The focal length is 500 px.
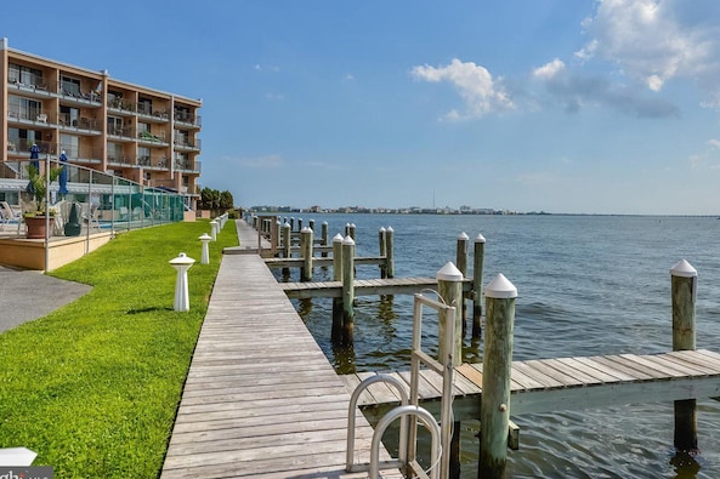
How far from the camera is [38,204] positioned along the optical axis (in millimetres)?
13835

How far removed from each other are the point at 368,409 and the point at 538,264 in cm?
2986

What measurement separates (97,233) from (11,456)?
17085 mm

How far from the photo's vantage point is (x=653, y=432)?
7.56 metres

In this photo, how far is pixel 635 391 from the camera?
5.81 metres

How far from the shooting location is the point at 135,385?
200 inches

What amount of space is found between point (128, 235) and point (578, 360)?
749 inches

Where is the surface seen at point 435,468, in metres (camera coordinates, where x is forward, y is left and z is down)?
(3.24, -0.48, 1.47)

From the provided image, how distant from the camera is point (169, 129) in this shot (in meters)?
52.8

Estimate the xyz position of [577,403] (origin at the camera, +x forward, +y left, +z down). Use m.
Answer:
(5.70, -2.45, 1.85)

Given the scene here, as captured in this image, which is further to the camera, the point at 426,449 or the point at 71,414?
the point at 426,449

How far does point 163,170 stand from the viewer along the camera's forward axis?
52.2m

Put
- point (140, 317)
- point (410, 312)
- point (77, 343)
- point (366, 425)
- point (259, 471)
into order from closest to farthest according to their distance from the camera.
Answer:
point (259, 471) → point (366, 425) → point (77, 343) → point (140, 317) → point (410, 312)

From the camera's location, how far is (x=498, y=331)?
5034 mm

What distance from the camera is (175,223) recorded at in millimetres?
36568

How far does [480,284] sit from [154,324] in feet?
30.1

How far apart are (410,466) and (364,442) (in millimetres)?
445

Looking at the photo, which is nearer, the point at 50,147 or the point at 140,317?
the point at 140,317

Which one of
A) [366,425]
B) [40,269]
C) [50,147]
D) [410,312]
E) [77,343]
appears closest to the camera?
[366,425]

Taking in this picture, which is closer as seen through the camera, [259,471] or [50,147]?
[259,471]

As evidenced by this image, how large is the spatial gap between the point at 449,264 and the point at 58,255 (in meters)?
11.9

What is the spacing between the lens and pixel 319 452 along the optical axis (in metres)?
3.81

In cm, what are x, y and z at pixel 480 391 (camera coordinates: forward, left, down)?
(532, -127, 160)
